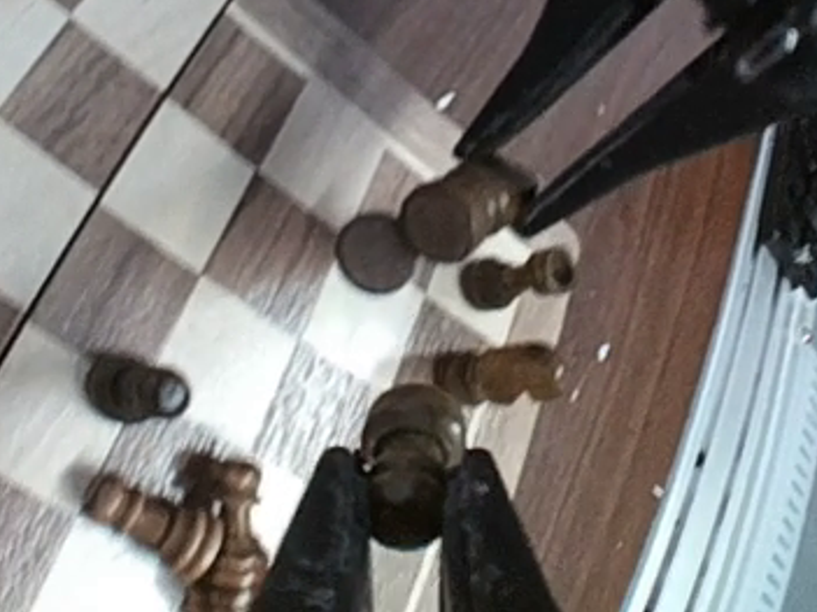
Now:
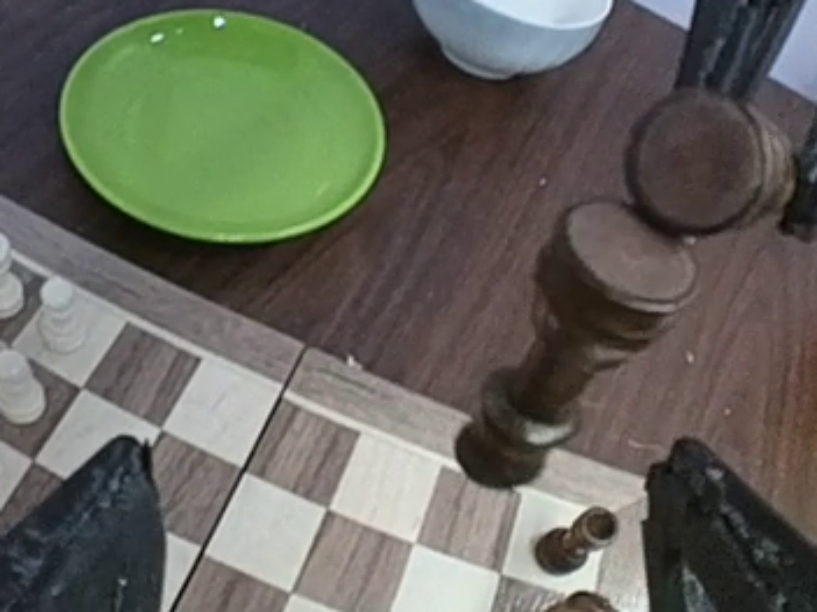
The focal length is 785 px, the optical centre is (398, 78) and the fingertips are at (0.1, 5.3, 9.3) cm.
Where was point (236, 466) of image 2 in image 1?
[156, 88]
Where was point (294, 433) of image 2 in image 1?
[232, 62]
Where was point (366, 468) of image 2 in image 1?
[307, 129]
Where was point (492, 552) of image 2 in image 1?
[421, 267]
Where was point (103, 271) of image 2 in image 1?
out of view
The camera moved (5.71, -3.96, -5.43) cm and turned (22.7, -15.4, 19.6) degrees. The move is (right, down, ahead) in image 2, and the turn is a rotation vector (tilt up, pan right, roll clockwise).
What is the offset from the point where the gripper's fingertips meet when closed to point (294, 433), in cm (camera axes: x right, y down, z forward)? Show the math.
Match in image 1: (232, 62)
Lens distortion: noticeable, but triangulation still works here
With the camera's turn undone = (232, 62) rotated by (-22.7, 15.4, -19.6) degrees = (500, 405)
Disparity in x = 500 - 294 = 206 px
Pixels from centre = 500 - 398 = 102 px
Depth = (focal length * move right - pixels from centre * move ahead) / disparity = (785 * 5.71 - 102 * (-5.43)) / 206 = (4482.35 - (-553.86)) / 206 = 5036.21 / 206 = 24.4 cm
Right of the camera: about -3.5 cm
Down from the camera: about 11.9 cm
From the fingertips = (right, down, depth) - fingertips = (-3.5, 11.9, 24.4) - (0.1, 5.3, 9.3) = (-3.6, 6.6, 15.1) cm
Is that point where the fingertips would close? no
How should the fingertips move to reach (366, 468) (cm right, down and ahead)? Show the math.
Match in image 1: (307, 129)
Lens distortion: noticeable, but triangulation still works here
With the camera's turn undone = (307, 129) rotated by (-22.7, 15.4, -19.6) degrees = (604, 459)
Disparity in x = 604 - 366 = 238 px
Pixels from centre = 604 - 398 = 206 px
Depth = (focal length * move right - pixels from centre * move ahead) / disparity = (785 * 5.71 - 206 * (-5.43)) / 238 = (4482.35 - (-1118.58)) / 238 = 5600.93 / 238 = 23.5 cm
Right of the camera: about -1.1 cm
Down from the camera: about 12.7 cm
From the fingertips = (right, down, depth) - fingertips = (-1.1, 12.7, 23.5) - (0.1, 5.3, 9.3) = (-1.2, 7.4, 14.2) cm
Is that point where the fingertips would close? no
